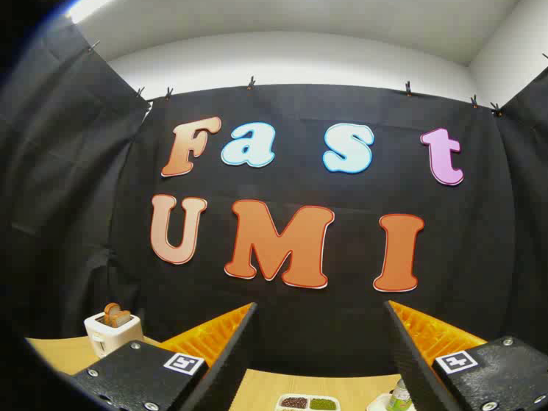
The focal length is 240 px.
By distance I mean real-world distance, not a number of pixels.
Please determine how far apart pixel (197, 195) and pixel (463, 190) are.
1.024 m.

Please determine how far apart pixel (412, 180) and pixel (168, 191) are.
0.967 m.

Please determine how far apart pixel (226, 151) and pixel (241, 212) are.
0.304 m.

What distance separates pixel (241, 212) from the camera?
0.861 m.

Tell me how much more distant pixel (168, 191) is than pixel (463, 190).
0.286 m.

does pixel (412, 180) sit closer to the lens than pixel (197, 195) does
(yes/no)
Yes.

